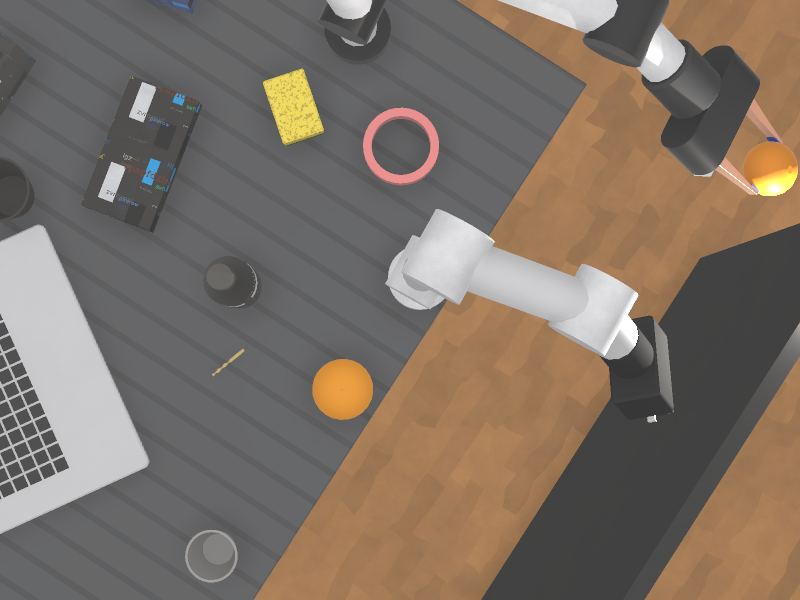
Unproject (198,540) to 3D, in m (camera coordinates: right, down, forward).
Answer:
(-0.254, 0.303, 2.072)

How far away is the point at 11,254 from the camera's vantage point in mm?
2123

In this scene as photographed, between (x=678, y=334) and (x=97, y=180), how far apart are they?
3.276 ft

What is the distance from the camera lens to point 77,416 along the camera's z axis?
2.12 m

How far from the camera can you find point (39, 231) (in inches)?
83.62

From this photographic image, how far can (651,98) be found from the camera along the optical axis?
2.94m

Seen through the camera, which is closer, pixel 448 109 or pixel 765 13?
pixel 448 109

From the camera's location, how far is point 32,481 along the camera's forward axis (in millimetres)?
2110

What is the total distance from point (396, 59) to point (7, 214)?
54.3 centimetres

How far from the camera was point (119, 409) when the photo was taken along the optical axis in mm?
2115

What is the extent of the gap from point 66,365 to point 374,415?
35.32 inches

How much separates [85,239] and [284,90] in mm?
323

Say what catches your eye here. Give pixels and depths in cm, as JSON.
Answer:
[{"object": "bottle", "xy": [232, 282], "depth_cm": 191.6}, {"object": "box", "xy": [142, 154], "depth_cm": 210.3}]

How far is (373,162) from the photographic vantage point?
2115mm

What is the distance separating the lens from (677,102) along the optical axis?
5.629ft

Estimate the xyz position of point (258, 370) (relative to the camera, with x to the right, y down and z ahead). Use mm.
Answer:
(-183, 91, 2129)

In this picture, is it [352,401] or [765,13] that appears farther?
[765,13]
